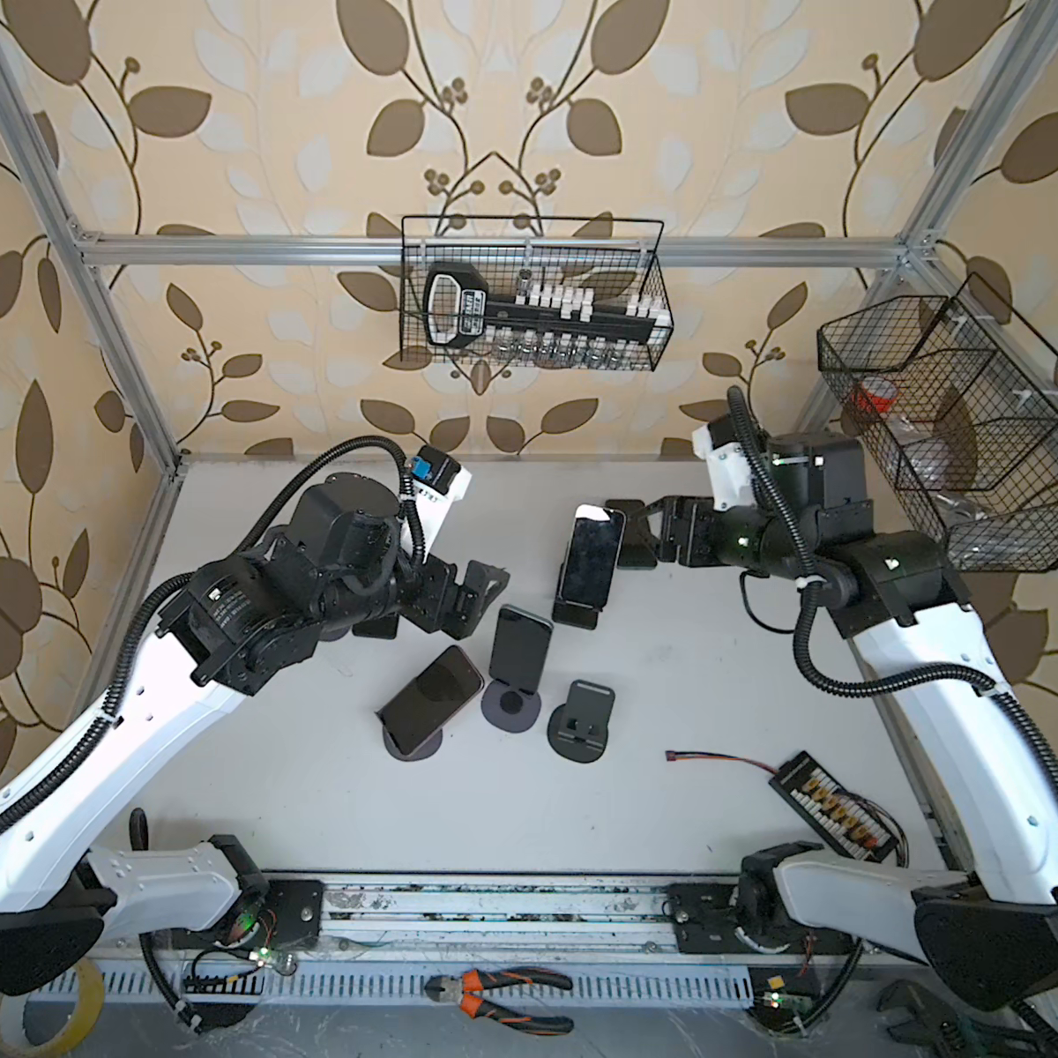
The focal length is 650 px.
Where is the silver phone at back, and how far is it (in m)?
(587, 579), 0.954 m
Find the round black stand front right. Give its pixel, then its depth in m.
(569, 731), 0.845 m
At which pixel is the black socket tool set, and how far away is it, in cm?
(460, 310), 86.3 cm
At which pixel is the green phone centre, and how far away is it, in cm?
(524, 638), 79.7 cm
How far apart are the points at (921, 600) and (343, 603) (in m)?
0.408
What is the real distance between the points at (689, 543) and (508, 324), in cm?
41.3
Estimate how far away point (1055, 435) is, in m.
0.692
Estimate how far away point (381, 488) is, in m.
0.485
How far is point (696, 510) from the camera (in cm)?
60.7
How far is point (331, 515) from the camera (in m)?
0.428
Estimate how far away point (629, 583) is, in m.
1.081
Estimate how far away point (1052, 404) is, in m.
0.701
